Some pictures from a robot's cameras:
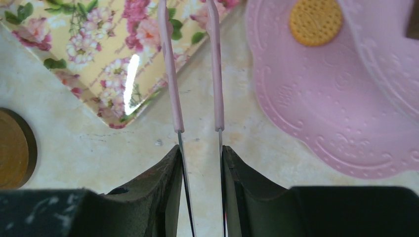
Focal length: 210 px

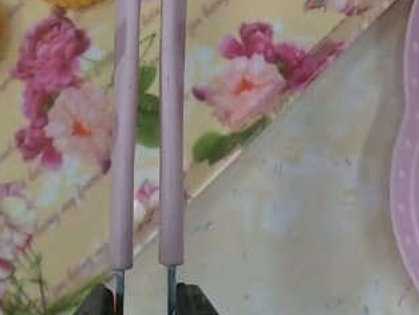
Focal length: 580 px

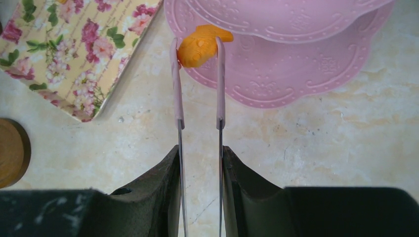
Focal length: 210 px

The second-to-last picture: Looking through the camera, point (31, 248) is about 23.2 centimeters away.
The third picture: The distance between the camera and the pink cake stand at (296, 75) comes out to 25.9 centimeters.
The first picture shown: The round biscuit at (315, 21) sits 20.4 centimeters from the camera.
